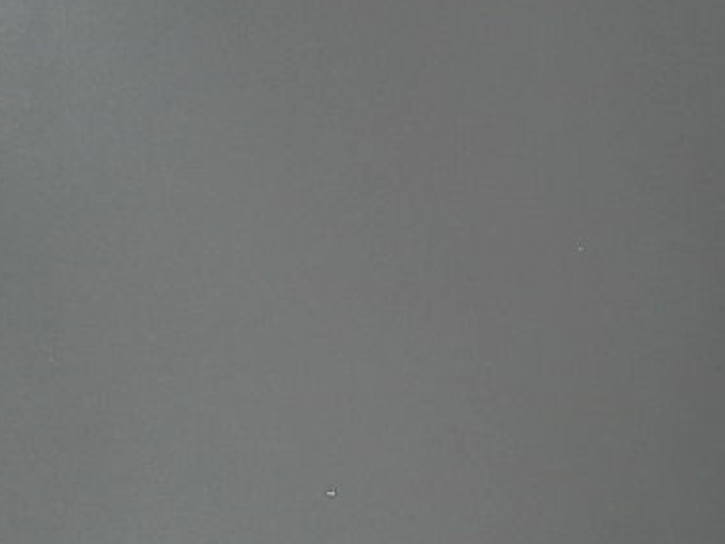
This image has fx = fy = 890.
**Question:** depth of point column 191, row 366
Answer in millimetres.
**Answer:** 392 mm

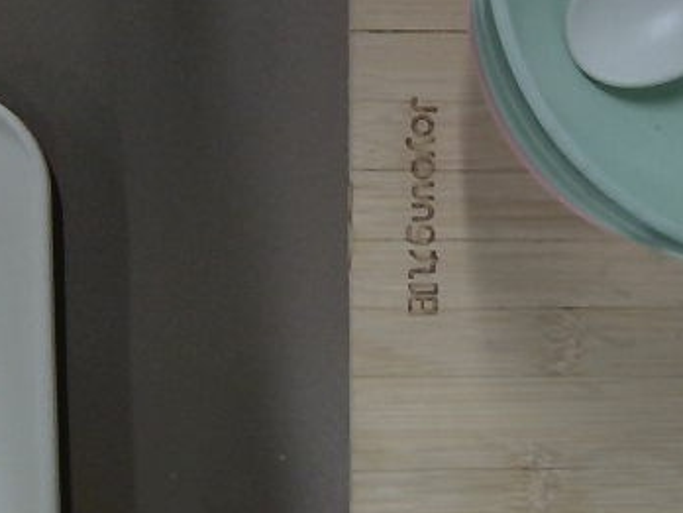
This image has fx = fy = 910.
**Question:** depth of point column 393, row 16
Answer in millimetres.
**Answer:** 286 mm

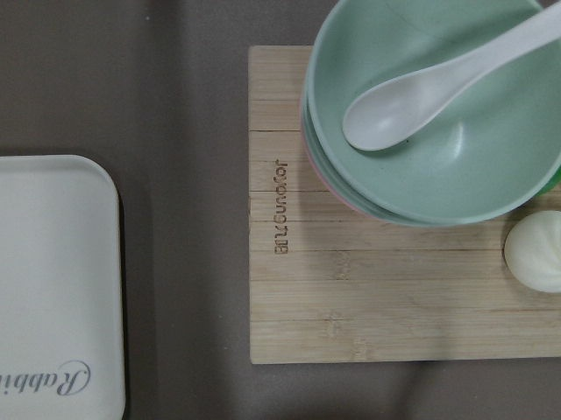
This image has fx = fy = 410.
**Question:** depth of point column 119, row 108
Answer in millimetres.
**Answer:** 308 mm

